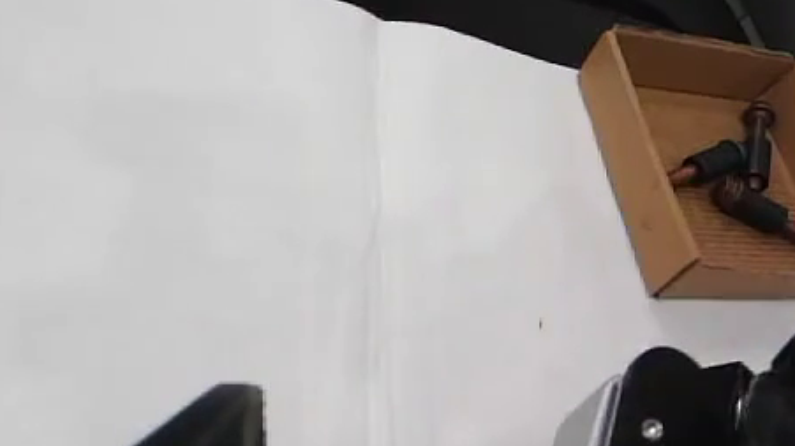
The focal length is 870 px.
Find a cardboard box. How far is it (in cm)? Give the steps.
Pixel: (663, 94)
Edge pixels: (695, 37), (782, 297)
Span in pixels = √((782 − 695)² + (297 − 37)²) = 274 px
True span ≈ 16.3 cm
Depth = focal length × true span ÷ span in pixels = 870 × 16.3 ÷ 274 = 51.8 cm
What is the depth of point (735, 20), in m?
1.235
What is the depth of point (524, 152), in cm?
46.4
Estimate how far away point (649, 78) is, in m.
0.530
